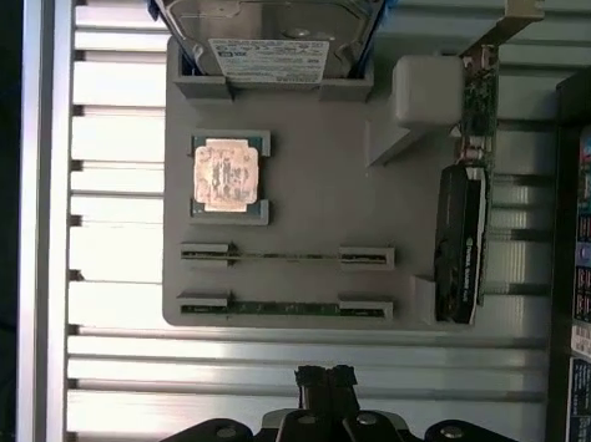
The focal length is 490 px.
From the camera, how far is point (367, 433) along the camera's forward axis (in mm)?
102

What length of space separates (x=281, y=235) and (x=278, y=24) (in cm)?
15.2

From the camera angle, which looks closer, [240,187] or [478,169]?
[478,169]

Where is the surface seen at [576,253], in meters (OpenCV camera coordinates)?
(0.194, 0.022, 0.336)

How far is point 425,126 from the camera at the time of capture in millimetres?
218

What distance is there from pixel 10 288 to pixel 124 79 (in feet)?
3.322

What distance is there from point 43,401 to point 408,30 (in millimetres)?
382

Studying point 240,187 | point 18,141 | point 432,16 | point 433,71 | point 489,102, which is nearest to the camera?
point 433,71

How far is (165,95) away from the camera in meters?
0.354

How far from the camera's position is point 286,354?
0.354m

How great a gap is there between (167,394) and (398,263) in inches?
7.57

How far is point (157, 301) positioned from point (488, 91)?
0.258 m

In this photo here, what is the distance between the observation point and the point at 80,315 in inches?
14.00

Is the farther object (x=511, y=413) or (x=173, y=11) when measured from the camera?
(x=511, y=413)

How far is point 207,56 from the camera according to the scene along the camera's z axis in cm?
27.9

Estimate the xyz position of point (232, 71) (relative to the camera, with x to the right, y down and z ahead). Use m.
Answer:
(-0.039, -0.092, 0.304)

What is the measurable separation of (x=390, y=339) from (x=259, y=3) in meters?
0.243

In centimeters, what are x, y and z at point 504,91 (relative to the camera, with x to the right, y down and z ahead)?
(15.2, -9.4, 35.7)

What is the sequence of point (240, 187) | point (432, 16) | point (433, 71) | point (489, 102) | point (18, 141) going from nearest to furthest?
1. point (433, 71)
2. point (489, 102)
3. point (240, 187)
4. point (432, 16)
5. point (18, 141)

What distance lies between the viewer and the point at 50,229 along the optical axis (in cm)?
35.6

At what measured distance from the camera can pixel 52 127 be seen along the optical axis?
356 millimetres

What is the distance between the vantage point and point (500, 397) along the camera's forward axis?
35.3 centimetres

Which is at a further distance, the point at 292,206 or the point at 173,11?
the point at 292,206
